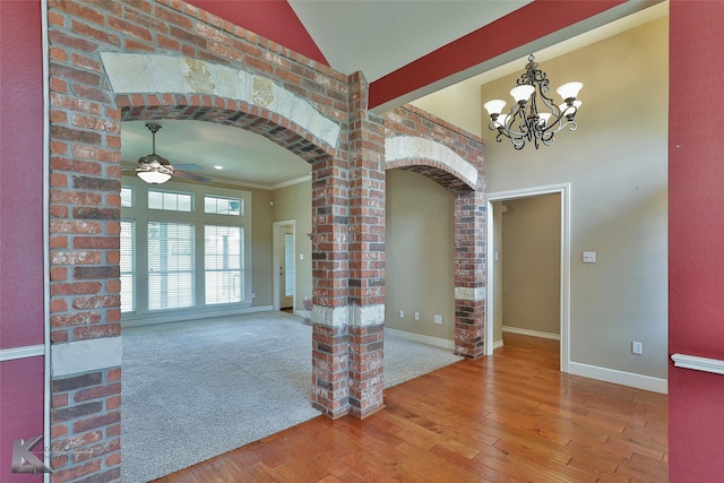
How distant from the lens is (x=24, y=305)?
1534 millimetres

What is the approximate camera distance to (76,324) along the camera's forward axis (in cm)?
159

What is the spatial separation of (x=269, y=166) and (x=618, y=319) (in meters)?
5.50

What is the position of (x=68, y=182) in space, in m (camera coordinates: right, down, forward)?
(-1.37, -0.27, 1.57)

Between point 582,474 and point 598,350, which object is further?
point 598,350

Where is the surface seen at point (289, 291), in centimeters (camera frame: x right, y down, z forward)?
(-183, 125, 846)

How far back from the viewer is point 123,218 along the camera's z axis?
598 centimetres

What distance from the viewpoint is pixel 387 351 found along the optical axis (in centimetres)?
454

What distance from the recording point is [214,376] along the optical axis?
3.63 meters

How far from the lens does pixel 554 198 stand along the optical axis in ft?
17.5

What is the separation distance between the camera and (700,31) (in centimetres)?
141

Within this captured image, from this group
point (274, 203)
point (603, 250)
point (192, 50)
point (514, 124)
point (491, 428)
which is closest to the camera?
point (192, 50)

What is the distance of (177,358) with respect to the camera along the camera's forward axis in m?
4.26

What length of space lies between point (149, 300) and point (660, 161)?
7667mm

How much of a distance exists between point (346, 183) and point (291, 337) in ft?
10.9

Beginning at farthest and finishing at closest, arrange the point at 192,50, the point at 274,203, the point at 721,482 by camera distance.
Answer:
the point at 274,203, the point at 192,50, the point at 721,482

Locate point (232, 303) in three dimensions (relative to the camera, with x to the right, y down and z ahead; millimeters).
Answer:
(-2812, 1351, 7316)

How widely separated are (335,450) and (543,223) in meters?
4.80

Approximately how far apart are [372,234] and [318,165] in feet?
2.46

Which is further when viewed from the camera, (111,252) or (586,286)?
(586,286)

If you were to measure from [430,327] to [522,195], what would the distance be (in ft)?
7.28

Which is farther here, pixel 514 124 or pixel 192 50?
pixel 514 124

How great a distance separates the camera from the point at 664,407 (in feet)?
9.61
